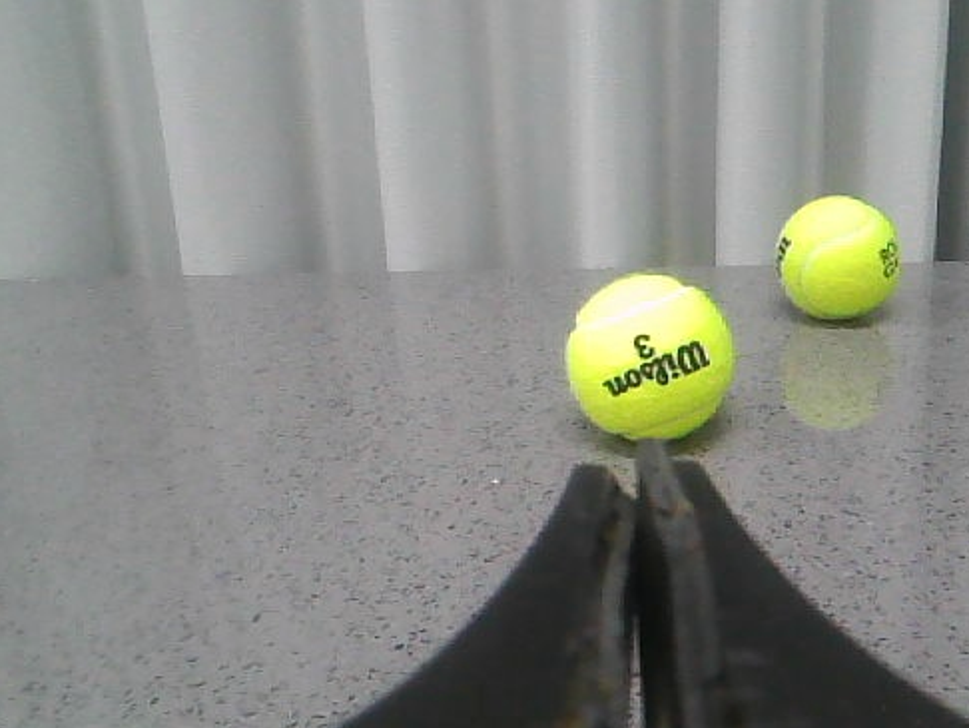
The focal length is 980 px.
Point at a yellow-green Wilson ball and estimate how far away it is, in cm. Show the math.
Pixel: (648, 356)
Endpoints: (567, 357), (736, 357)
Apparent size = 736 - 567 = 169 px
Real size ~ 6.8 cm
Depth = focal length * real size / apparent size = 980 * 6.8 / 169 = 39.4 cm
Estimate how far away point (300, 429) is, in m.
0.428
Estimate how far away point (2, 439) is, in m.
0.429
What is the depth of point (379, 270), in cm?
69.8
